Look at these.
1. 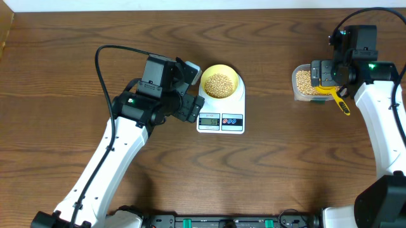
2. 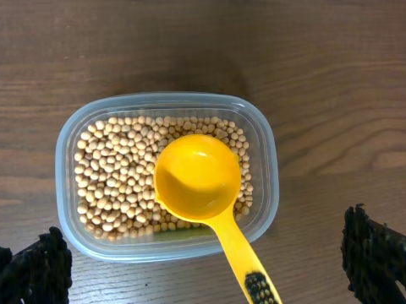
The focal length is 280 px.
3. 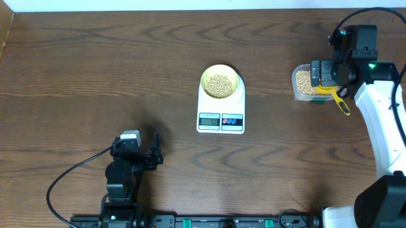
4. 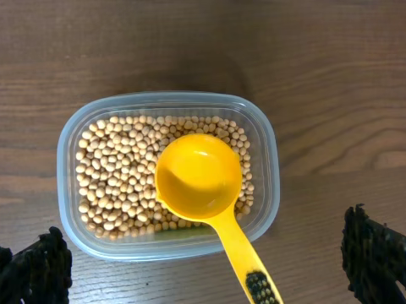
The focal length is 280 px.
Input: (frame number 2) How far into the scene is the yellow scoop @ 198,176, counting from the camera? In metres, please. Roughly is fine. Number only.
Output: 0.21
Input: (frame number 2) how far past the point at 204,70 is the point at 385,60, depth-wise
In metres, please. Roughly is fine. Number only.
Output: 0.05
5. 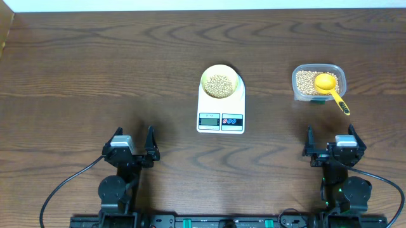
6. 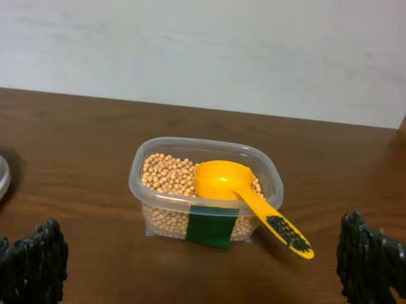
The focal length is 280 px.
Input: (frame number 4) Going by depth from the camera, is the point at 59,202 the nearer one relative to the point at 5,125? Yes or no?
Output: Yes.
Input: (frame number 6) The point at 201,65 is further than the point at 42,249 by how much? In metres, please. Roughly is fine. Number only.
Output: 0.49
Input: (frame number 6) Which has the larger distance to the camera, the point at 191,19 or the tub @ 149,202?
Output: point at 191,19
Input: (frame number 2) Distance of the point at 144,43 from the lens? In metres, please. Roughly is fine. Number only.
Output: 0.27
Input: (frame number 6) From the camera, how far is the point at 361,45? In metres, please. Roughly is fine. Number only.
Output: 0.58
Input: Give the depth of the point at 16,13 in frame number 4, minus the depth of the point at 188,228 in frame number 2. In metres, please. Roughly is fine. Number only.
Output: 0.03
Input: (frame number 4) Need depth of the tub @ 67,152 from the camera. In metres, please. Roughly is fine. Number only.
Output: 0.19
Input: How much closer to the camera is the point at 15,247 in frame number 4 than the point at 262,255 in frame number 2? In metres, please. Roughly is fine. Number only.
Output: 0.04
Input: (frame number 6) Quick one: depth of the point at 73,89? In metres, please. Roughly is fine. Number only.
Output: 0.58
